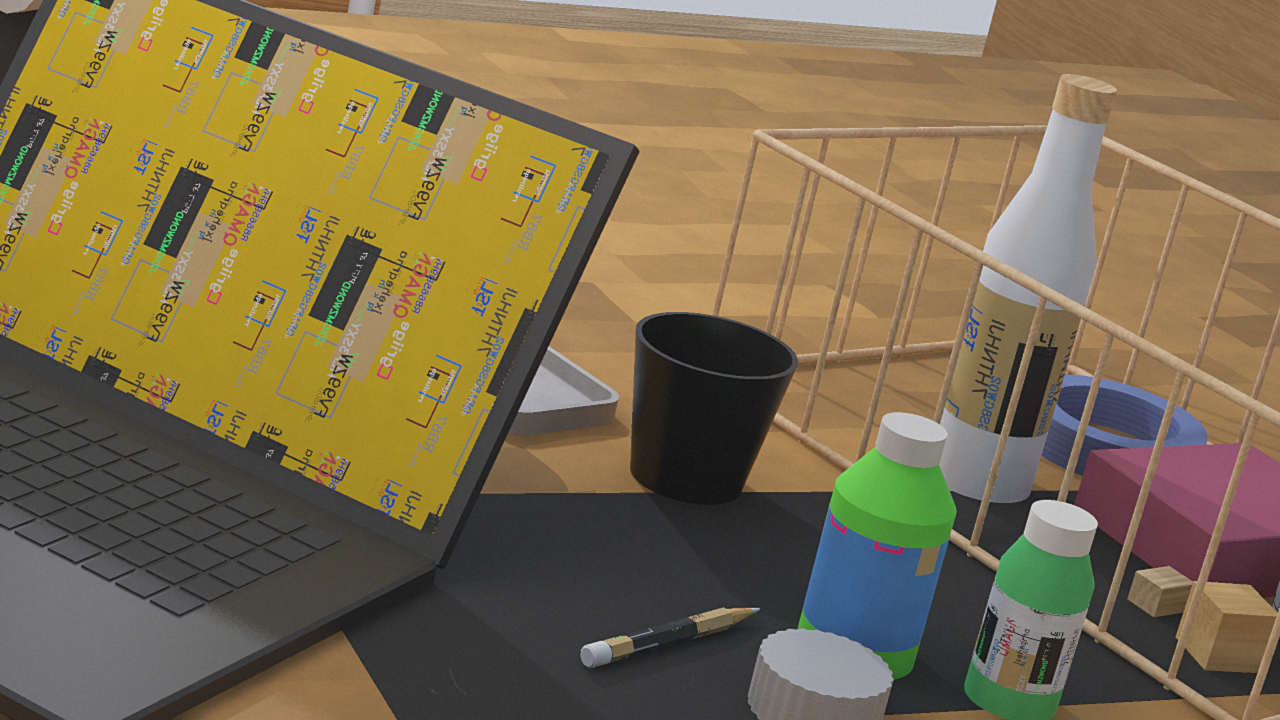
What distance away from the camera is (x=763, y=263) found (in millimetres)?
1633

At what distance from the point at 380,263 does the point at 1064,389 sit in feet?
1.60

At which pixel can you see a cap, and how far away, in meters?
(818,678), 1.046 meters

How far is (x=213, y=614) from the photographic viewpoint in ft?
3.33

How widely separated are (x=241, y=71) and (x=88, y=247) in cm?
11.6

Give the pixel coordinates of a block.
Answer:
(1229, 628)

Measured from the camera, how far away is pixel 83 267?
120.9 centimetres

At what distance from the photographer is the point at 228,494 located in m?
1.12

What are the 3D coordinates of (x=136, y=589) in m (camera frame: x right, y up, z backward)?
(-0.210, -0.096, -1.020)

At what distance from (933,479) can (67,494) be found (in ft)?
1.26

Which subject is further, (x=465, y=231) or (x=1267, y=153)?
(x=1267, y=153)

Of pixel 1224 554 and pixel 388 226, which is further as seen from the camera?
pixel 1224 554

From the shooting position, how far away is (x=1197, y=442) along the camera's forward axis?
141.5 cm

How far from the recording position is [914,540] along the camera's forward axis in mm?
1084

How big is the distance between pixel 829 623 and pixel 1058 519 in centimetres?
11.3

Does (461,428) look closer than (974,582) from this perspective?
Yes

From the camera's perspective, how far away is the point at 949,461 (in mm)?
1333

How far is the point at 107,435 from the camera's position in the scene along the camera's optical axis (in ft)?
3.78

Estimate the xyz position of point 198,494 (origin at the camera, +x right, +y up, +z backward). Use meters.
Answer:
(-0.202, -0.061, -1.116)
